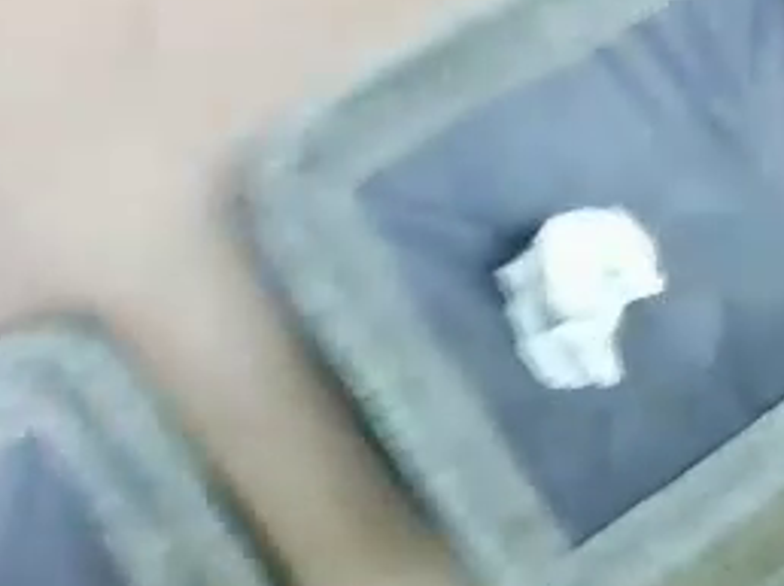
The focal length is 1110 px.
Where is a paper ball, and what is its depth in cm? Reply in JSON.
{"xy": [578, 296], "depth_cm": 35.3}
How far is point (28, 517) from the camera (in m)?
0.366
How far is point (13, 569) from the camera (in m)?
0.367
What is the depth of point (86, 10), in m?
0.350
